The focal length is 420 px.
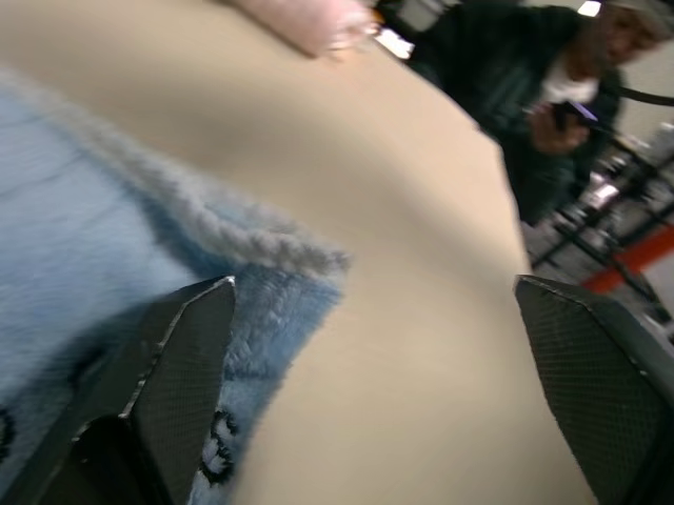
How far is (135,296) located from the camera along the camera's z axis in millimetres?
89

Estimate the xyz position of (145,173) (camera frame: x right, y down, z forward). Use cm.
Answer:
(-4.9, -2.1, 10.6)

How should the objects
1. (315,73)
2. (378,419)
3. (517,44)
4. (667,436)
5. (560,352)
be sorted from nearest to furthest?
(667,436) → (560,352) → (378,419) → (315,73) → (517,44)

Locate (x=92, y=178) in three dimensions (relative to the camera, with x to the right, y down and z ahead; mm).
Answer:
(-59, -18, 99)

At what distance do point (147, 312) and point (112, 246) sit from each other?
30mm

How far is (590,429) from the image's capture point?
73 mm

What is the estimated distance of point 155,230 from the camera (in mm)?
102

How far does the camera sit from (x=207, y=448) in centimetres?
9.0

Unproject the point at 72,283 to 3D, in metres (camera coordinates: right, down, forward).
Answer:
(-0.054, 0.006, 0.083)

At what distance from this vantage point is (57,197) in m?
0.09

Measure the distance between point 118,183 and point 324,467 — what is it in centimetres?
9.3

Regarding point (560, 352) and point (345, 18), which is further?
point (345, 18)

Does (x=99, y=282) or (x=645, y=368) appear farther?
(x=99, y=282)

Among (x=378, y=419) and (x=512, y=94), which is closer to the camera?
(x=378, y=419)

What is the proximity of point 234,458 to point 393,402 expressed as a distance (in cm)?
7.0

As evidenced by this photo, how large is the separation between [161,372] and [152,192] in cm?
5.8

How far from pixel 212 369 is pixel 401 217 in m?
0.19

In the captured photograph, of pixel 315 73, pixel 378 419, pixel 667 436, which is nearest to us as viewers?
pixel 667 436

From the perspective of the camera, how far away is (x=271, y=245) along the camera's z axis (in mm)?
108

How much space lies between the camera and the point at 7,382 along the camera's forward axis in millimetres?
71

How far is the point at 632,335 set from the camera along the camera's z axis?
0.07 metres

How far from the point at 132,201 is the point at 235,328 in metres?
0.04

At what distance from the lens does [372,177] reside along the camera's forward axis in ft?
0.90
